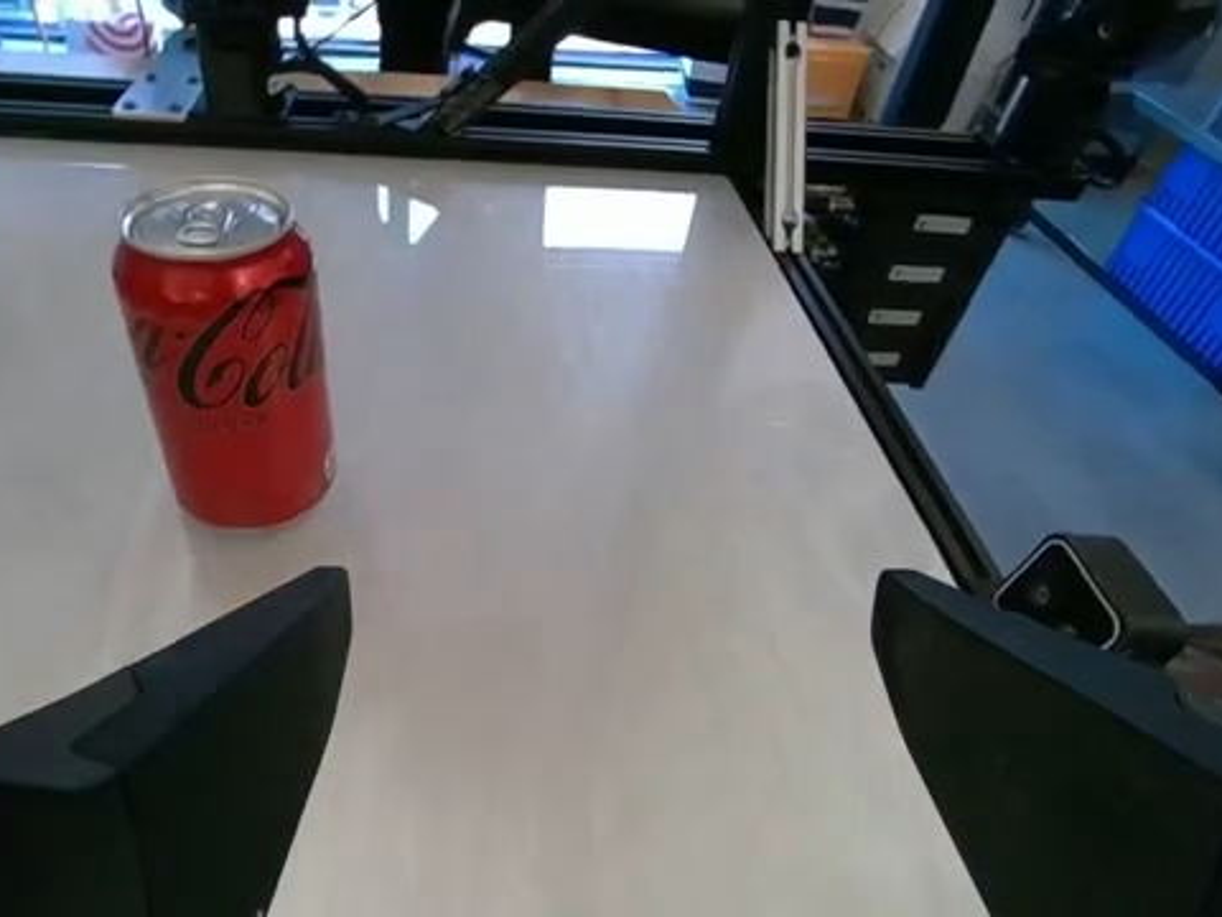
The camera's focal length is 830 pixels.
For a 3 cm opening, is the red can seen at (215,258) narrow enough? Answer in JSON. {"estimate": false}
